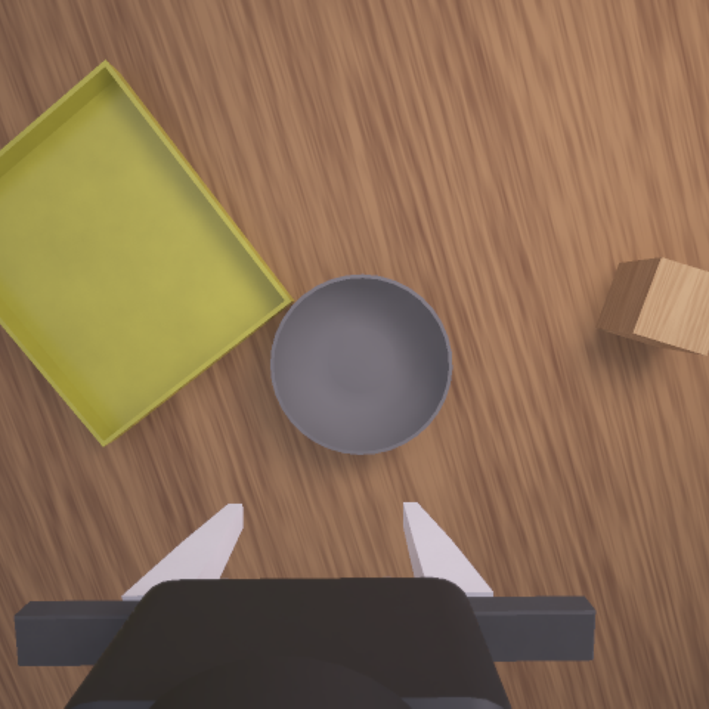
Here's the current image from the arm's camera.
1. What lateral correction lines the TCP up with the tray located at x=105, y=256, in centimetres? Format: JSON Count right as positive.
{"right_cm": -21.4}
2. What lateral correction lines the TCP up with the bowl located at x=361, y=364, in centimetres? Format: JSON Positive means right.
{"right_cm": 1.8}
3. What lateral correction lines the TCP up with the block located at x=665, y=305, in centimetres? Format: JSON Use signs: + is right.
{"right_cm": 25.6}
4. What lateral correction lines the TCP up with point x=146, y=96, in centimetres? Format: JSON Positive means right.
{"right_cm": -17.0}
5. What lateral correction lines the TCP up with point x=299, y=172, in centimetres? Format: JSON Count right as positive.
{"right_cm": -3.7}
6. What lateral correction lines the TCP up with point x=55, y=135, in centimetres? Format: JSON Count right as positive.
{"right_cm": -25.2}
